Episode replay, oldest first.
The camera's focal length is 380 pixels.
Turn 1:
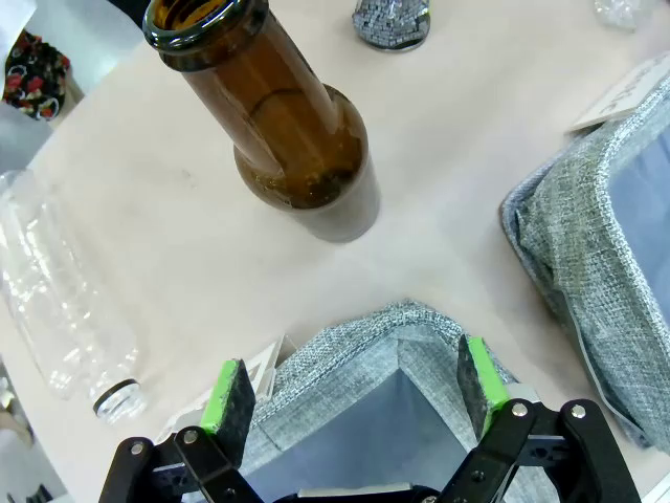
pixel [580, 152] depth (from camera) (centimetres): 15.7
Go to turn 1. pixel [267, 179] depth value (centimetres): 13.7
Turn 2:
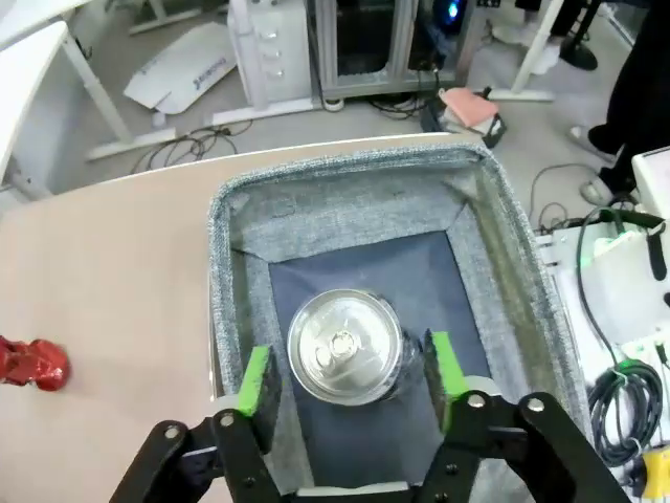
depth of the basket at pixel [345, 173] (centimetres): 28.4
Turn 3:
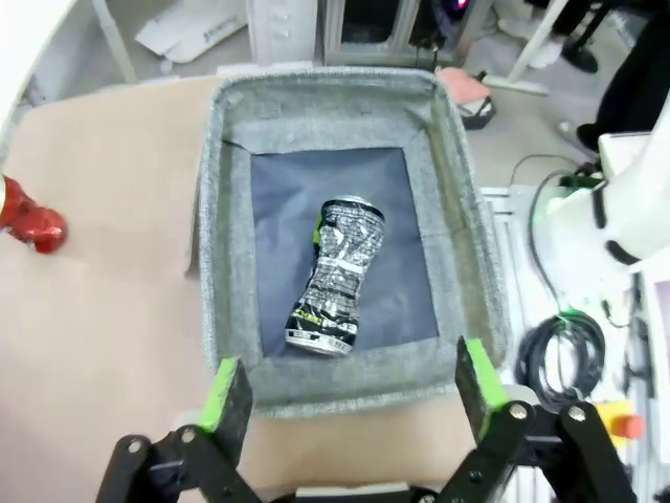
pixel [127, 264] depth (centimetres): 33.8
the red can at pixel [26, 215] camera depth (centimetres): 27.1
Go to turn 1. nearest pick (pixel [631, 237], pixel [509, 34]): pixel [631, 237]
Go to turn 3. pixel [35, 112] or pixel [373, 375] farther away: pixel [35, 112]
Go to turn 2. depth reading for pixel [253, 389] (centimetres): 11.4
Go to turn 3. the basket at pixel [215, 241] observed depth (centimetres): 28.6
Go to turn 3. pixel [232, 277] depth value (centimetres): 33.3
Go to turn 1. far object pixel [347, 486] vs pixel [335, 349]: pixel [347, 486]
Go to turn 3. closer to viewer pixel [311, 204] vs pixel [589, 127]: pixel [311, 204]
